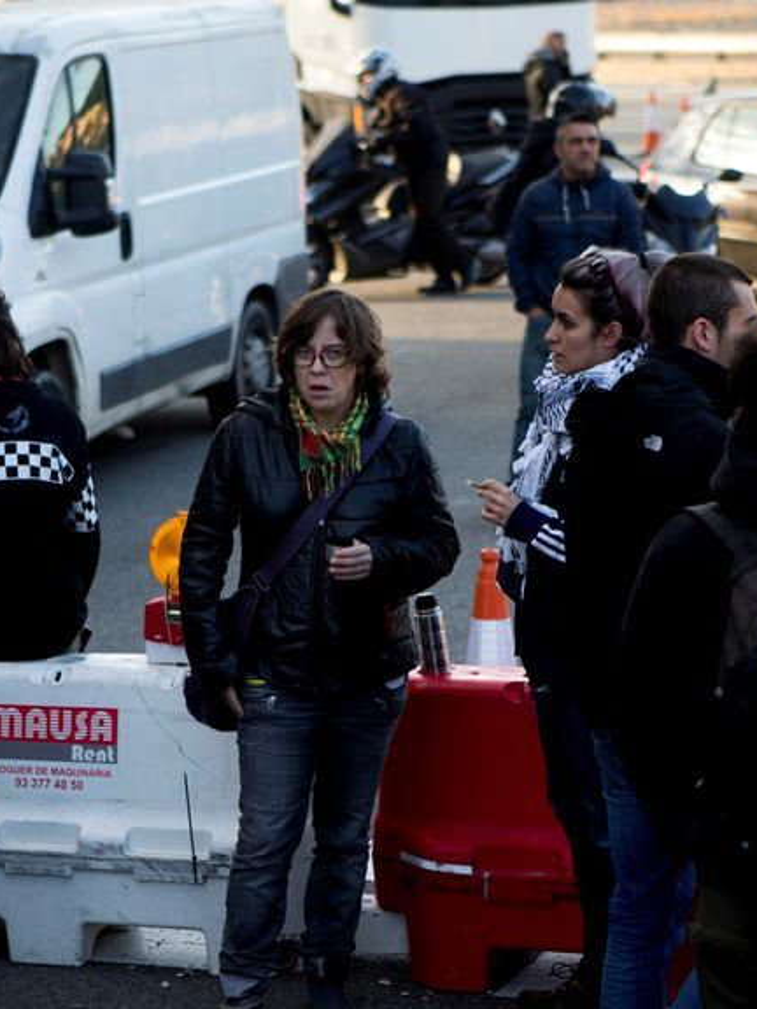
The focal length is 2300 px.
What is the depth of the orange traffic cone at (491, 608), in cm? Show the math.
Opposite edges: (491, 548), (491, 667)
Physical span ≈ 34.2 cm
Span in the image = 667 - 548 = 119 px
Distance from the camera = focal length × physical span / span in the image = 2300 × 34.2 / 119 = 661.0 cm
